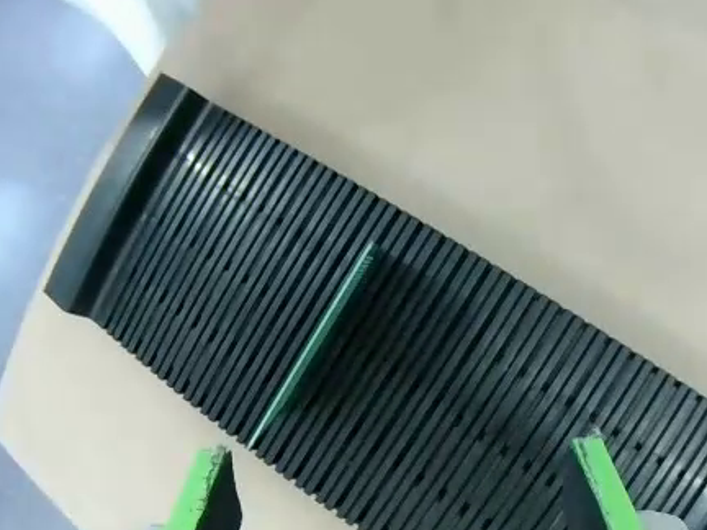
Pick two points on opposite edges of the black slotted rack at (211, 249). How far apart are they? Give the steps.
True size ≈ 17.9 cm
Opposite edges: (336, 512), (494, 266)
Apparent size = √((494 − 336)² + (512 − 266)²) = 292 px
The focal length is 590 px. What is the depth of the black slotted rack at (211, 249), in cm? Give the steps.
Distance from the camera = focal length × true size / apparent size = 590 × 17.9 / 292 = 36.2 cm
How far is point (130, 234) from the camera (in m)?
0.386
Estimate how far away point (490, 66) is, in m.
0.370
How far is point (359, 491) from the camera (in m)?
0.343
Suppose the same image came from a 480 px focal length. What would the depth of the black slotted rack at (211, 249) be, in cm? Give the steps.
Distance from the camera = focal length × true size / apparent size = 480 × 17.9 / 292 = 29.4 cm
